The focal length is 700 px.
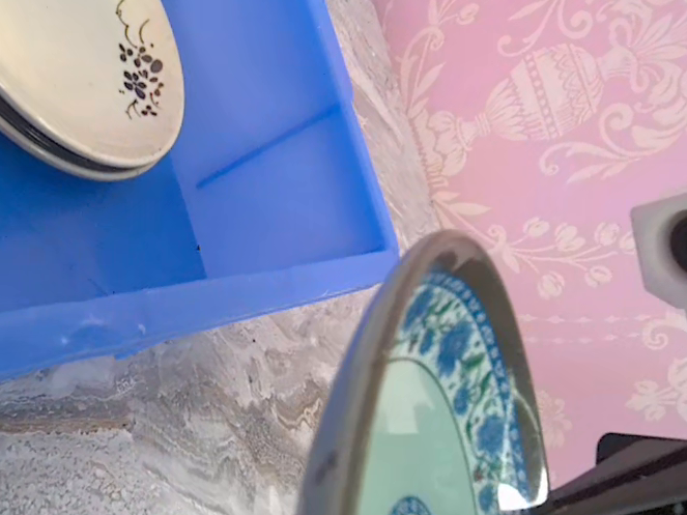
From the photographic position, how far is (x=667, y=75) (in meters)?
0.724

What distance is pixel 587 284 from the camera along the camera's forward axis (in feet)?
2.437

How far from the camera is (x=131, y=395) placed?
0.287 m

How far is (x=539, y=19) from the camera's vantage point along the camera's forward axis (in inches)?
30.23

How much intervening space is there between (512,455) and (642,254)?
0.082 meters

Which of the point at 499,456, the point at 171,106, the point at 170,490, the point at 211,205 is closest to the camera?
the point at 499,456

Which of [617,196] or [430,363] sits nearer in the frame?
[430,363]

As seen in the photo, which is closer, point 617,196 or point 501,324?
point 501,324

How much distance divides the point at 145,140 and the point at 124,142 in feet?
0.045

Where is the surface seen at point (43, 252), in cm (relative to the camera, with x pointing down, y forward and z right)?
(-0.3, 26.0, -11.9)

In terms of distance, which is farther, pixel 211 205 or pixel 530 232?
pixel 530 232

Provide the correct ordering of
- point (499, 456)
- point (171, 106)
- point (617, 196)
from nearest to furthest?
point (499, 456) → point (171, 106) → point (617, 196)

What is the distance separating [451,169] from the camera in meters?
0.797

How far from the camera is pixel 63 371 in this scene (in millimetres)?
257

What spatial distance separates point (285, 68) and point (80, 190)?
0.109 meters

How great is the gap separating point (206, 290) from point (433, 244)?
7.5cm

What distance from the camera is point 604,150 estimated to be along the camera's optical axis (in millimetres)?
742

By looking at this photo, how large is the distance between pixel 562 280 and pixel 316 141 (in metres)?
0.474

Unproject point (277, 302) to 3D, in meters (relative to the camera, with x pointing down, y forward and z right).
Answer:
(0.014, 0.225, -0.023)

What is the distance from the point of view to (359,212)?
1.070 ft

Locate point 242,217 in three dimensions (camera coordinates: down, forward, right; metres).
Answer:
(-0.018, 0.348, -0.052)

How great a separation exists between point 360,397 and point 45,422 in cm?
19.0

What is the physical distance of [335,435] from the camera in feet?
0.294
